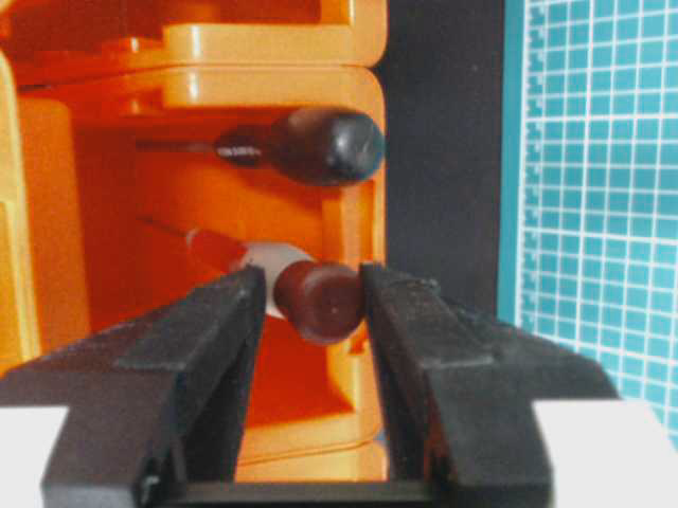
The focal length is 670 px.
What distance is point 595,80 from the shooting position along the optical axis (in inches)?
11.04

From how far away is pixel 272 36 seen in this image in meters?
0.166

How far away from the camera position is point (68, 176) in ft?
0.496

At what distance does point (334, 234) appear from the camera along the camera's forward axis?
18.5cm

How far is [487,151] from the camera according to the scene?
32.1 centimetres

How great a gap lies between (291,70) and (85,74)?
0.234 feet

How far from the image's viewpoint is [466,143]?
0.329 m

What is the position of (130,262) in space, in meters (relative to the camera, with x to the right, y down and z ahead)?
(-0.092, 0.006, 0.318)

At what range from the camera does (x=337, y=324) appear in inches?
6.00

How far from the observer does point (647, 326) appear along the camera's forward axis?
279 mm

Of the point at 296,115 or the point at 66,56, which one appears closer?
the point at 296,115

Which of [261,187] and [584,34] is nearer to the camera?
[261,187]

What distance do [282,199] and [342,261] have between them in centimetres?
6.2

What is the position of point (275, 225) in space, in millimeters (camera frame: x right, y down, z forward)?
(-18, -9, 243)

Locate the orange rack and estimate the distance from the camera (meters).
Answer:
(158,84), 0.169 meters

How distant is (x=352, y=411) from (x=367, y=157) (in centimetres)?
7.5

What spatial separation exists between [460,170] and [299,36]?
0.593ft

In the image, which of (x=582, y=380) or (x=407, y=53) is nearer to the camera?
(x=582, y=380)
